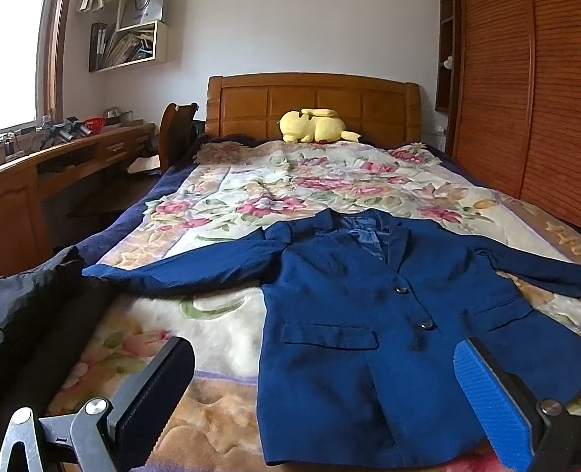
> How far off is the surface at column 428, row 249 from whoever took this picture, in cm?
61.5
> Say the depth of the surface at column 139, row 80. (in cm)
186.2
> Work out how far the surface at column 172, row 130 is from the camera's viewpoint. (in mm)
1319
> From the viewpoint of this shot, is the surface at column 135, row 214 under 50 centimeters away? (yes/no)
no
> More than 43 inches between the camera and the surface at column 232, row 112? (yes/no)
yes
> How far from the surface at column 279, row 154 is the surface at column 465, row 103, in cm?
110.3
